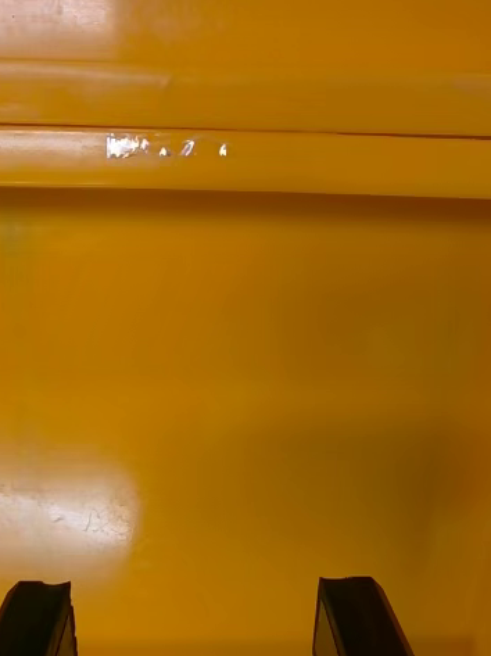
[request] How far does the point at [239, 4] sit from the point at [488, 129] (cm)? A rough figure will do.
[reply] Approximately 10 cm.
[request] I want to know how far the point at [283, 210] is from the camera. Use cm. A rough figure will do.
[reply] Somewhere near 21 cm.
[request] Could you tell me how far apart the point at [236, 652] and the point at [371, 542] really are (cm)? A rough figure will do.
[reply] approx 9 cm
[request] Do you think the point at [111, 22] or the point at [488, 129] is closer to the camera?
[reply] The point at [488, 129] is nearer the lens.
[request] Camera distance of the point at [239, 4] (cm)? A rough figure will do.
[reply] Close to 19 cm.
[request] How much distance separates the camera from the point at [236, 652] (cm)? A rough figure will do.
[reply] It's about 28 cm away.
